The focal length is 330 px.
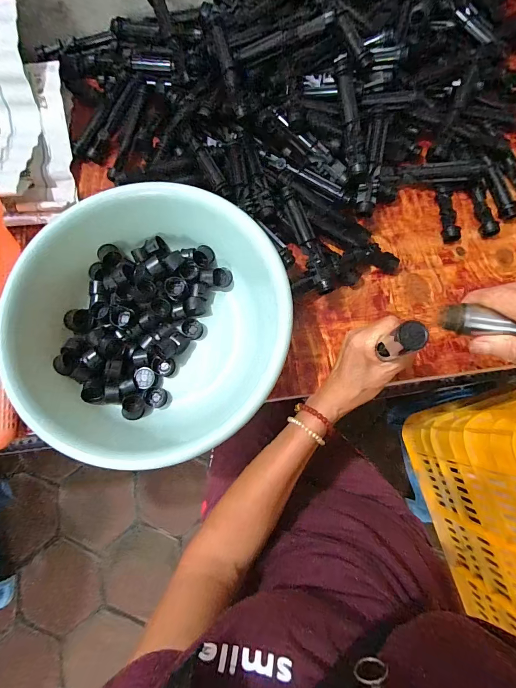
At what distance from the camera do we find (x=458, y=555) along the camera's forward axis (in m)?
0.569

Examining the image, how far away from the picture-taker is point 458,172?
453 millimetres

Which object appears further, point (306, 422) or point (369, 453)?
point (369, 453)

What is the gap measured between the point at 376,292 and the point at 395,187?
14.8 cm

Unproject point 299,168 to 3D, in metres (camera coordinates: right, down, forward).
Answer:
(0.057, -0.242, 0.453)

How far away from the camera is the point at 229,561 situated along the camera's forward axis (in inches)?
13.04

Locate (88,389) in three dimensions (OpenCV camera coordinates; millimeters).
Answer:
(-202, 53, 395)

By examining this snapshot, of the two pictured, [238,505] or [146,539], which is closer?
[238,505]

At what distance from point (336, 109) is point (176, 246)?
0.880 feet

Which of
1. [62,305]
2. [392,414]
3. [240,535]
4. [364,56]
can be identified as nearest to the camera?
[240,535]

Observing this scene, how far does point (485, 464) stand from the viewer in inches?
16.72

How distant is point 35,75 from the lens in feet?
1.497

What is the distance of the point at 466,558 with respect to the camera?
54.5 cm

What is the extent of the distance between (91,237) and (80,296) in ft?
0.244

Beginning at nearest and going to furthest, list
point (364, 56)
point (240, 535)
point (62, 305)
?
point (240, 535) → point (62, 305) → point (364, 56)

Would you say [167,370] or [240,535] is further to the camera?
[167,370]

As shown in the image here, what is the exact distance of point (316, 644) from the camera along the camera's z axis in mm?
247

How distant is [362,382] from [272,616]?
0.214 meters

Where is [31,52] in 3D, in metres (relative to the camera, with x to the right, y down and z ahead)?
(-0.368, -0.474, 0.523)

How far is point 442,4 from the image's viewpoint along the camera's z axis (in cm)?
49.1

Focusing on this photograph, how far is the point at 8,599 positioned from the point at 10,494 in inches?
11.22

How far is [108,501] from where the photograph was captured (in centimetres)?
111.7

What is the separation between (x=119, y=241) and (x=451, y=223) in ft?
1.481
